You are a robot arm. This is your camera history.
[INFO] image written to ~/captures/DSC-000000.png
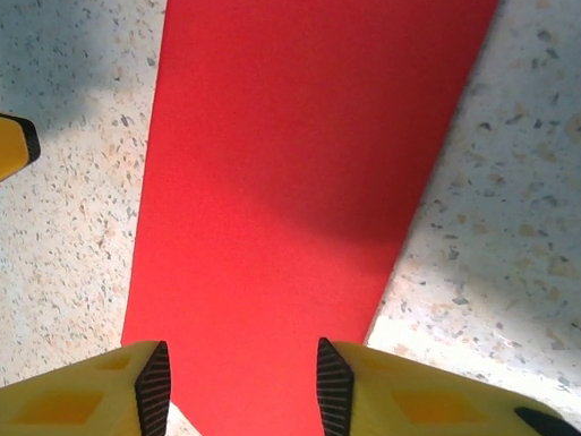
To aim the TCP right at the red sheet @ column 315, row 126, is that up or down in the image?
up
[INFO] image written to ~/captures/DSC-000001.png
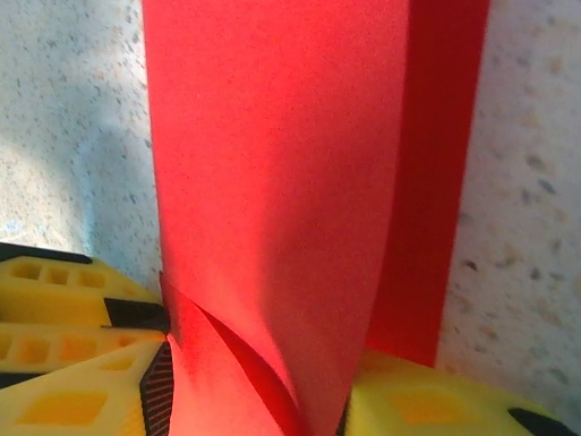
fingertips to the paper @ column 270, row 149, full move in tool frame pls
right 0.006 meters / up 0.039 meters / forward 0.023 meters
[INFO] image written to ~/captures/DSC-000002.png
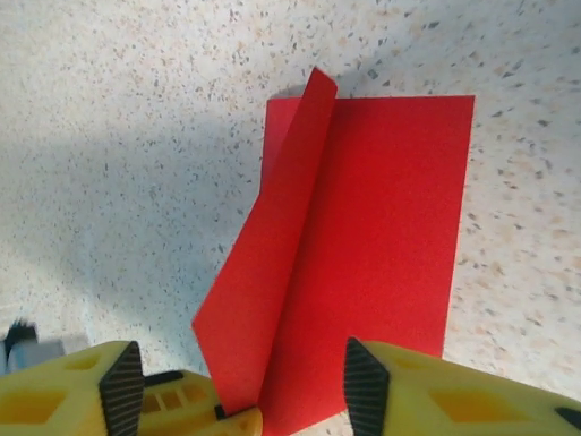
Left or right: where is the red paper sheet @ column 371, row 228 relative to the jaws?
right
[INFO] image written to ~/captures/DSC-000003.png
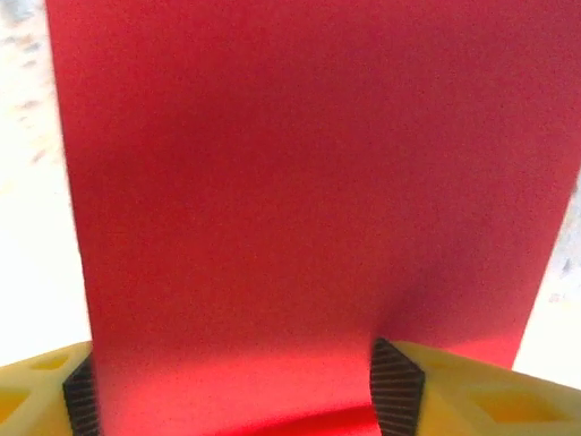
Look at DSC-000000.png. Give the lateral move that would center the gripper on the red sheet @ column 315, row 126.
right 0.020 meters
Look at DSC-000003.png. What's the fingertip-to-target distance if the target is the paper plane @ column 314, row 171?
about 0.043 meters
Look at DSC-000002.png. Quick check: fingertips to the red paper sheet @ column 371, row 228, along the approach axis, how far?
about 0.093 meters
